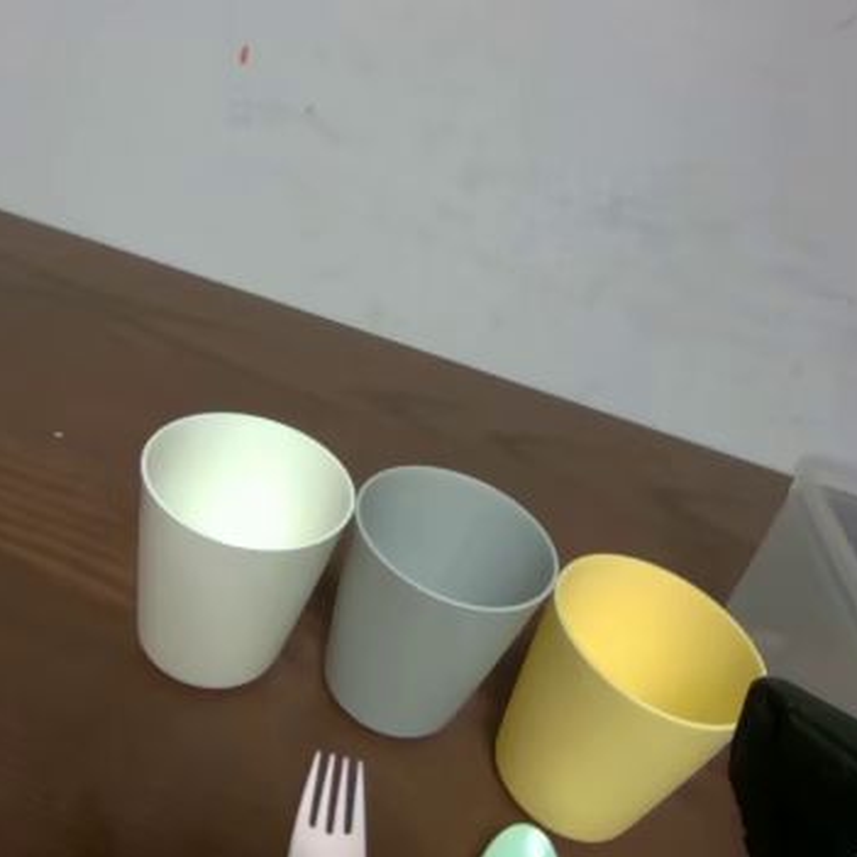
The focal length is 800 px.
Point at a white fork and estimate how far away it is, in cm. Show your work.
Location: (325, 838)
Opposite edges: (296, 815), (365, 815)
Apparent span = 365 - 296 = 69 px
True span ≈ 2.4 cm
Depth = focal length × true span / apparent span = 800 × 2.4 / 69 = 27.8 cm
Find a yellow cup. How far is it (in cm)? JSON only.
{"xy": [596, 745], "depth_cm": 25.5}
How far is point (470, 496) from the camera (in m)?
0.316
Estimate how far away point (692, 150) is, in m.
0.523
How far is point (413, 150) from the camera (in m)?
0.558
